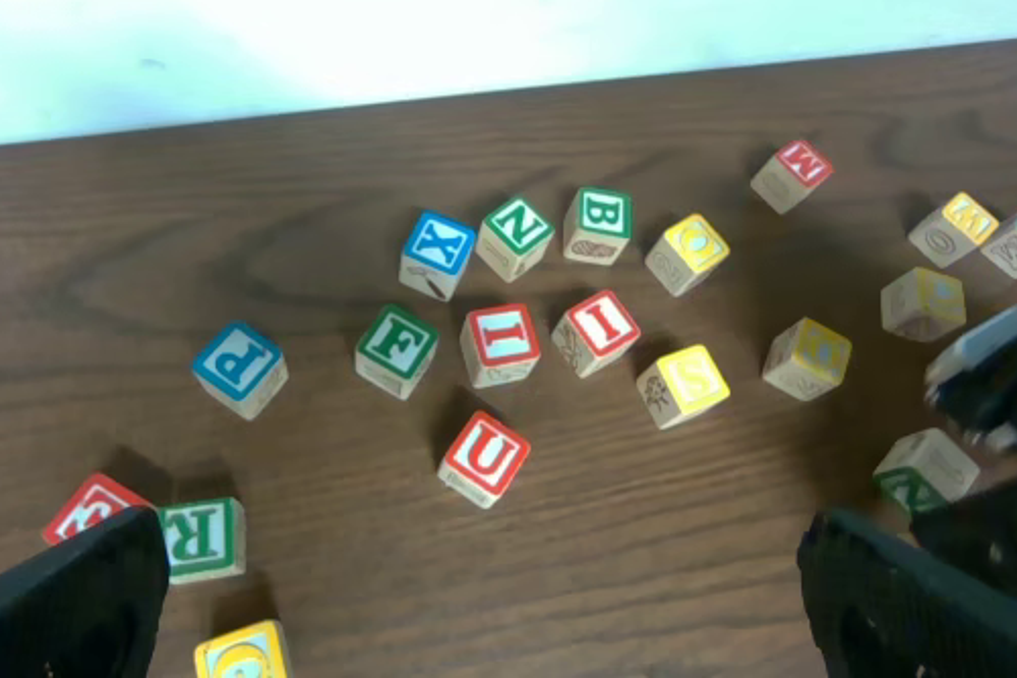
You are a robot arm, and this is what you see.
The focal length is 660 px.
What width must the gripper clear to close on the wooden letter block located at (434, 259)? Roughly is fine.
3cm.
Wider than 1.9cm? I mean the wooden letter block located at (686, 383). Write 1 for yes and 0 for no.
1
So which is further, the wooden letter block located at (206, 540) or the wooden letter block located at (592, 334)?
The wooden letter block located at (592, 334).
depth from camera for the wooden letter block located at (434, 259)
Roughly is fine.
34cm.
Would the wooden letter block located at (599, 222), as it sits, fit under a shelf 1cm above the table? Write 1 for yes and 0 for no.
0
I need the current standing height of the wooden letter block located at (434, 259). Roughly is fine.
3cm.
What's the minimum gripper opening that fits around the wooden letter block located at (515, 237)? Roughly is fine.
4cm.
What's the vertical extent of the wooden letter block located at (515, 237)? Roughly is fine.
3cm.
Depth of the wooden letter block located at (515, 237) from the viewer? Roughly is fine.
35cm.
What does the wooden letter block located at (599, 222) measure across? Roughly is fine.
4cm.
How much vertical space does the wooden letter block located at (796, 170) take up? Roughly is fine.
3cm.
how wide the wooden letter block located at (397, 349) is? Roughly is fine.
3cm.
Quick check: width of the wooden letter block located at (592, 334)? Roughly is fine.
4cm.
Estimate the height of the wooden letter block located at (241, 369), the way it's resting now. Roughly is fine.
3cm.
